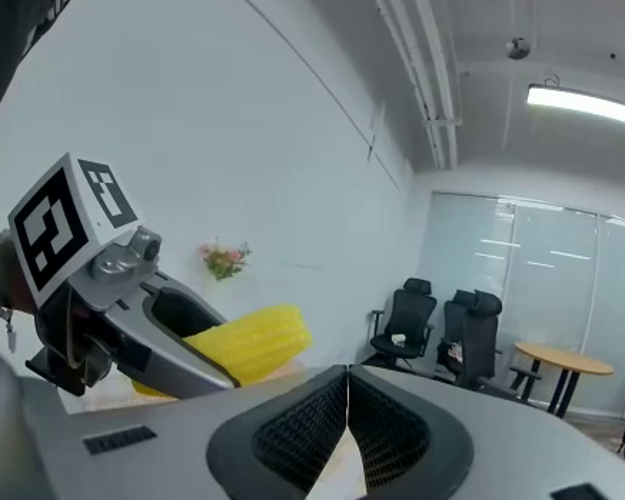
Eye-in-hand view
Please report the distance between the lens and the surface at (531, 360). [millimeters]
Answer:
I'd estimate 1411 millimeters.
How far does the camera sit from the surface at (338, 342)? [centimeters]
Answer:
That's 170.3 centimeters.
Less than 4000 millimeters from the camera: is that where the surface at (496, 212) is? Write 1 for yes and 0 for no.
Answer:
1
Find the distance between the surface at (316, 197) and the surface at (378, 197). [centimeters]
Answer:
84.0 centimeters
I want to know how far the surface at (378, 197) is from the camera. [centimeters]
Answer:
I'd estimate 187.4 centimeters.
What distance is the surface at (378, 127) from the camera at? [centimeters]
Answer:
169.3 centimeters, roughly.
